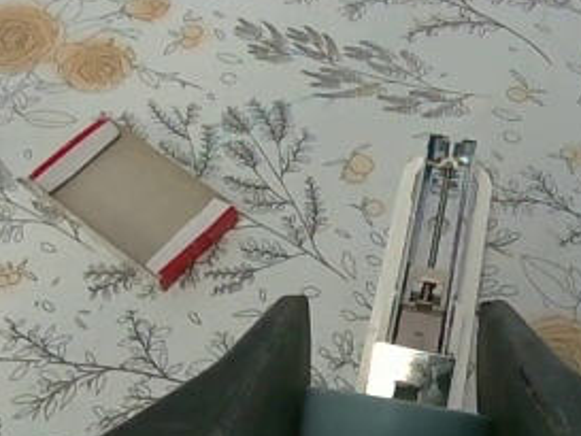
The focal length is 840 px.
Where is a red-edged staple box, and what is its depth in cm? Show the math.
Location: (107, 177)
Edge pixels: (100, 240), (166, 157)
Apparent size = √((166 - 100)² + (240 - 157)²) = 106 px
Real size ≈ 3.9 cm
Depth = focal length × real size / apparent size = 840 × 3.9 / 106 = 30.9 cm
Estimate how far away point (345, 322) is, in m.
0.281
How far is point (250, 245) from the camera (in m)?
0.296
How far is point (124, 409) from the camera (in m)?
0.261
